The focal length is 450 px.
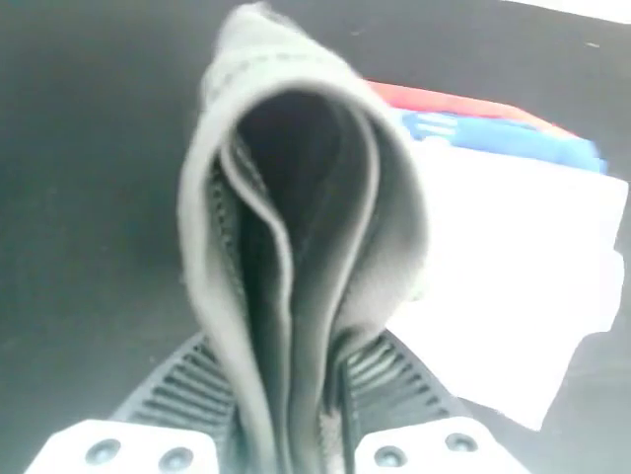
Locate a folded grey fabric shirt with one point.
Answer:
[297,197]

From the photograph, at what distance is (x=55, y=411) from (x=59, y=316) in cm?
5.9

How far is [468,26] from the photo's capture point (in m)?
0.362

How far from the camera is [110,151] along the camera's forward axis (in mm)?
314

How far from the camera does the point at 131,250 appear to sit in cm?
30.4

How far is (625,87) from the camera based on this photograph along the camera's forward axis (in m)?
0.371

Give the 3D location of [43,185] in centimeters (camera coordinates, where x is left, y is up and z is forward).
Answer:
(18.0, 3.0, 30.4)

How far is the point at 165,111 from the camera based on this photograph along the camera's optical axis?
1.057 feet

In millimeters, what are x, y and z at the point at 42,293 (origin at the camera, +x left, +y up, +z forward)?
(174, -41, 292)

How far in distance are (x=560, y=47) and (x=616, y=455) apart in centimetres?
31.6

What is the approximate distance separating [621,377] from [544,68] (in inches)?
9.65

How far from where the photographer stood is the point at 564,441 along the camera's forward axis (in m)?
0.316

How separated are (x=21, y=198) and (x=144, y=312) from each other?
0.112m

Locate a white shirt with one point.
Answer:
[513, 286]

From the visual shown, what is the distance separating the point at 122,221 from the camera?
0.307 m

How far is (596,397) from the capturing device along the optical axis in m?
0.323
